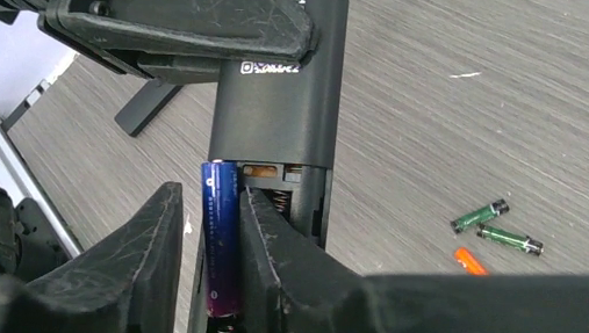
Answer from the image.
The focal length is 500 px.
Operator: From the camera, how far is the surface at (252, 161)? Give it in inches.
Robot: Maybe 5.7 in.
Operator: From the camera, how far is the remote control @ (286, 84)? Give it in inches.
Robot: Maybe 5.7 in.
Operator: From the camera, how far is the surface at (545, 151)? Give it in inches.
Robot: Maybe 16.6 in.
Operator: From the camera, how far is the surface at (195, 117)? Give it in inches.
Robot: Maybe 21.3 in.
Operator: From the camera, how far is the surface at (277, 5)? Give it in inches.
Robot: Maybe 5.7 in.
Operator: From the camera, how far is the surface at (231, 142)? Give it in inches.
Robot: Maybe 5.7 in.
